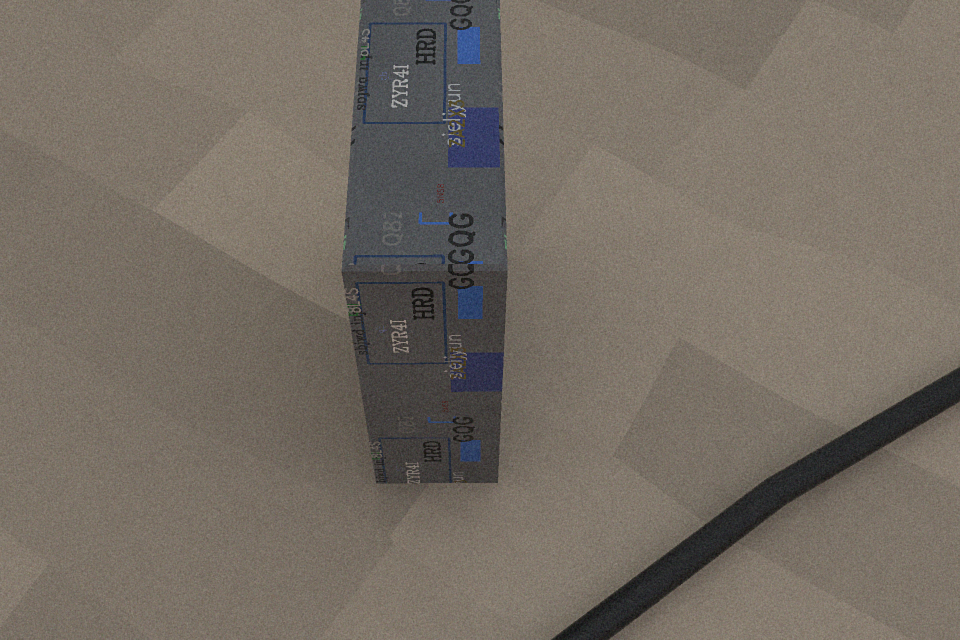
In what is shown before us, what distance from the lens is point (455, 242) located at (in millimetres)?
184

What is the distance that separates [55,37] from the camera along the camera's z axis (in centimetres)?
32.6

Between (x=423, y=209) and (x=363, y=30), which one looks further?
(x=363, y=30)

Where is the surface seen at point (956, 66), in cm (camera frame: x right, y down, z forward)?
(13.6, -7.2, 32.1)

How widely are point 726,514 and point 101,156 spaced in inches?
7.30

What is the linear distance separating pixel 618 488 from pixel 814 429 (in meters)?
0.05

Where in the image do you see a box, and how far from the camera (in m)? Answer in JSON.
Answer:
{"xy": [428, 238], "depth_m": 0.185}

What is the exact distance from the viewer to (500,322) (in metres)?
0.20

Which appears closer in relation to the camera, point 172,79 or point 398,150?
point 398,150

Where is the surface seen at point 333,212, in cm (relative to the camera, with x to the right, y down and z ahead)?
(-3.8, -2.8, 29.1)

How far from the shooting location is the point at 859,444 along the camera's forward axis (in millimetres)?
247

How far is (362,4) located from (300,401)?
92mm

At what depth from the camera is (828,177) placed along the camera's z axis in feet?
0.98

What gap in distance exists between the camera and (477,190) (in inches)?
7.49

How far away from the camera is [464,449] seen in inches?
9.23

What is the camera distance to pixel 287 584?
23.6 centimetres

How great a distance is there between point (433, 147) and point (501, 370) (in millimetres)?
43

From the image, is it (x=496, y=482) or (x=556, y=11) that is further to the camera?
(x=556, y=11)
